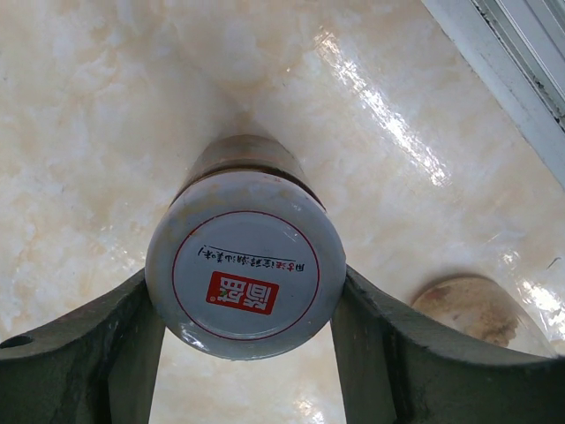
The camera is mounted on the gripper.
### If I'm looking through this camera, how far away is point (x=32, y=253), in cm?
about 22.1 cm

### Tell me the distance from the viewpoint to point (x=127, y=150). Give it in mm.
about 199 mm

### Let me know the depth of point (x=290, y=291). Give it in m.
about 0.114 m

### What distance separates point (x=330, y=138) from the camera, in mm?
about 197 mm

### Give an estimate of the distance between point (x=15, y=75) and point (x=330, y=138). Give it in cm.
about 16.4 cm

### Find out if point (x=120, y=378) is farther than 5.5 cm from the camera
yes

